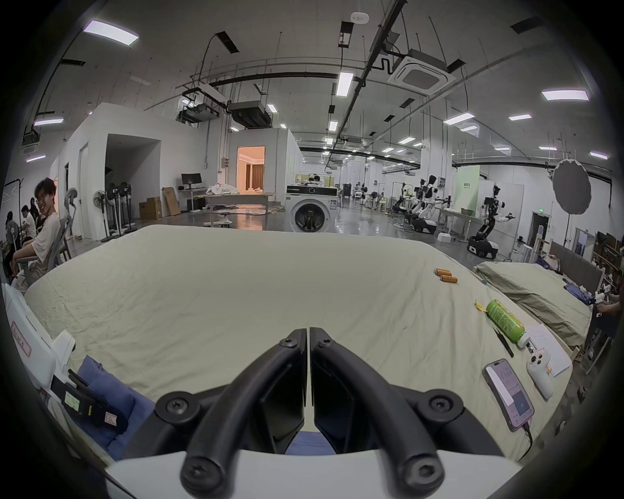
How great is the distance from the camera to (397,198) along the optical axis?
734.6cm

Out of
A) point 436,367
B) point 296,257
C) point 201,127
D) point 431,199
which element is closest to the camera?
point 436,367

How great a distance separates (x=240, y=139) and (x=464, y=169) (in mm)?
7807

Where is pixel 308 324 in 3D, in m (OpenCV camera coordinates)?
(-0.008, 0.156, 0.367)

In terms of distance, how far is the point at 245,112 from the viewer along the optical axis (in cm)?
457.3

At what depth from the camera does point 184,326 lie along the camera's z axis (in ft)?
1.000

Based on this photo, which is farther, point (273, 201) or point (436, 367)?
point (273, 201)

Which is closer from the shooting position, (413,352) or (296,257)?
(413,352)

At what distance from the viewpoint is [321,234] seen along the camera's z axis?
41.61 inches

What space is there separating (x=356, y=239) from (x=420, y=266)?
0.399 meters

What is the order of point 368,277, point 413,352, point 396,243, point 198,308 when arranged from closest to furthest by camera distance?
point 413,352 → point 198,308 → point 368,277 → point 396,243

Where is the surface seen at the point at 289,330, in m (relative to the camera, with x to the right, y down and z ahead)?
(-0.046, 0.160, 0.345)

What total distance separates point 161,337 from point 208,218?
492.3 cm

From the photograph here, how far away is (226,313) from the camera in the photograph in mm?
370

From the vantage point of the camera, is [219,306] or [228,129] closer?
[219,306]

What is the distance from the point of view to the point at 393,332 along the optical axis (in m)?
0.342

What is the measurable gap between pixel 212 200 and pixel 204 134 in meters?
5.580

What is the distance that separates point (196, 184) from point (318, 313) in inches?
267.08

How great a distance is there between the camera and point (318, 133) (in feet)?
25.169

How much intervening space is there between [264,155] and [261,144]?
433 mm

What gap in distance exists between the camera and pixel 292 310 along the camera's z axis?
1.331 ft

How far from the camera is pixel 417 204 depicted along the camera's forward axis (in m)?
5.090

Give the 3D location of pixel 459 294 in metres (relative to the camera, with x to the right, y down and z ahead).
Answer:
(0.489, 0.147, 0.477)
